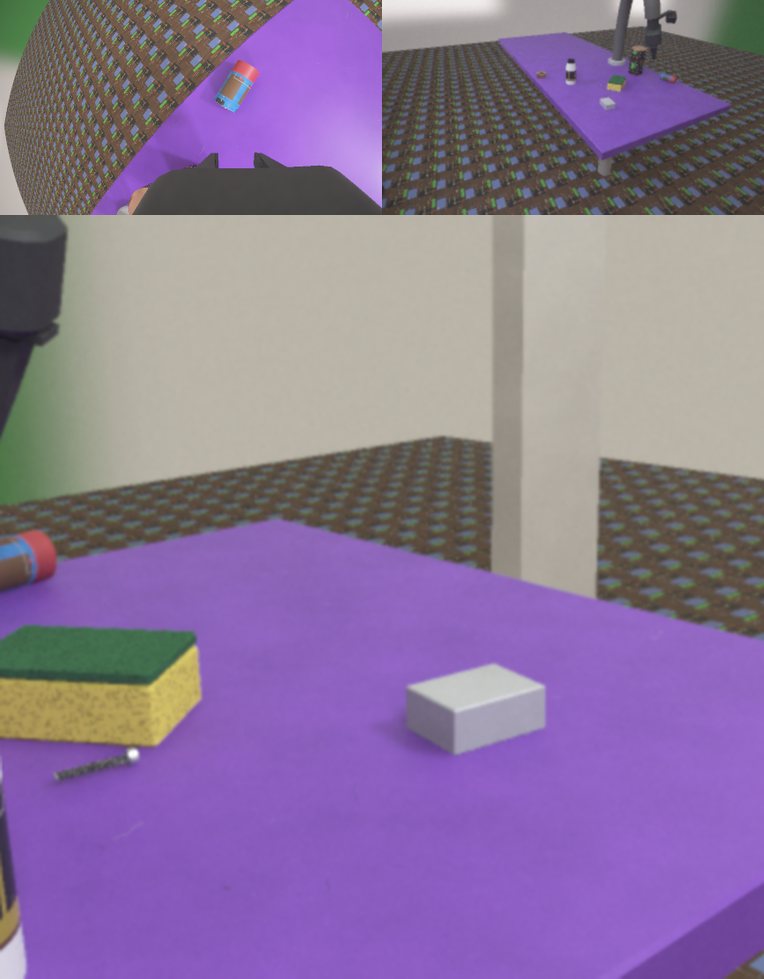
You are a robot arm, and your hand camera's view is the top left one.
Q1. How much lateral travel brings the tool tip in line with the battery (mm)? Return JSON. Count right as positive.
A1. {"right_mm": 9}

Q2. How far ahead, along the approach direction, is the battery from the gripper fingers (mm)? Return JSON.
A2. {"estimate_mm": 88}

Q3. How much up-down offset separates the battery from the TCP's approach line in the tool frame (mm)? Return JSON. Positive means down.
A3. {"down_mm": -57}

